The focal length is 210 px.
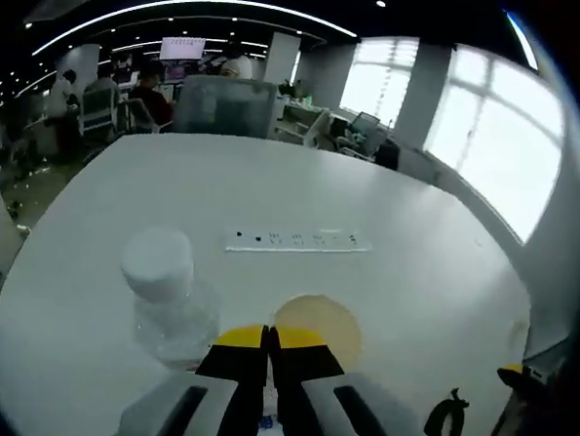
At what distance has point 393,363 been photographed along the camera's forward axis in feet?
0.65

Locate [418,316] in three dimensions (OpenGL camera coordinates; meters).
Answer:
(0.213, -0.157, -0.262)

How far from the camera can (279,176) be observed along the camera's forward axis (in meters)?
0.51

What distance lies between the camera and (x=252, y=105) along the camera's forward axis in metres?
0.84

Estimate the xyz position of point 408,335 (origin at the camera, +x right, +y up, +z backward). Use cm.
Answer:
(18.1, -17.1, -23.5)

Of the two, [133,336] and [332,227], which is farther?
[332,227]

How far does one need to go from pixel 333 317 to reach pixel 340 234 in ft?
0.89

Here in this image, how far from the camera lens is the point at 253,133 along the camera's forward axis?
2.899 ft

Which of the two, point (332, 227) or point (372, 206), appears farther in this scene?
point (372, 206)

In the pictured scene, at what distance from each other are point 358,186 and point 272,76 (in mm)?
4922

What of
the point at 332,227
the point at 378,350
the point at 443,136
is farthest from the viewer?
the point at 443,136

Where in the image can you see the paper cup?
[317,328]

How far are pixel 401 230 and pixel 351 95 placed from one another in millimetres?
4079

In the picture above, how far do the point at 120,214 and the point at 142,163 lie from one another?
8.87 inches

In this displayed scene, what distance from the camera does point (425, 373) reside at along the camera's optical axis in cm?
18.4

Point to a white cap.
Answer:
[164, 293]

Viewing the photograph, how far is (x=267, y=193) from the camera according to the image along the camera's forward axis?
1.428 feet

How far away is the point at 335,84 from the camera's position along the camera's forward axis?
3.87 metres

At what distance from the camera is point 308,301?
119 mm
